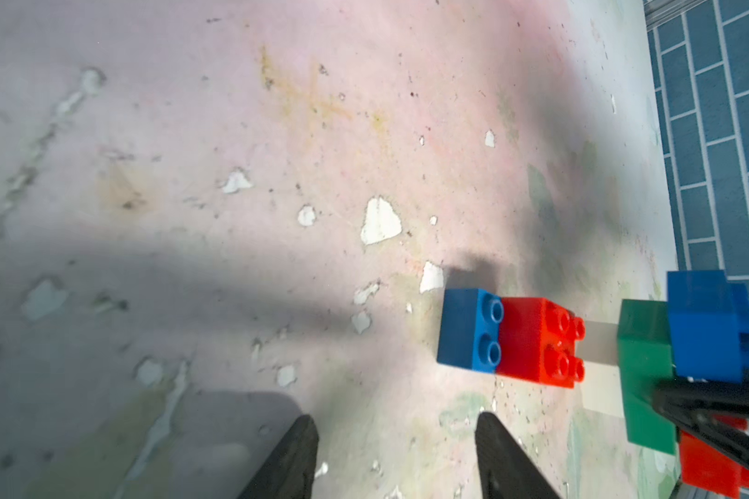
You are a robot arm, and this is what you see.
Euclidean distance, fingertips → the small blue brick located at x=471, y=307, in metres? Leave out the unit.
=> 0.052
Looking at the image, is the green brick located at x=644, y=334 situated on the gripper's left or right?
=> right
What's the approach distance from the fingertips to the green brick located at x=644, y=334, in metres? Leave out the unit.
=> 0.044
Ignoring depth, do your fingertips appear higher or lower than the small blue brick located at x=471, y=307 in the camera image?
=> lower
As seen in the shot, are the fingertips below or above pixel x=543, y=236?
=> below
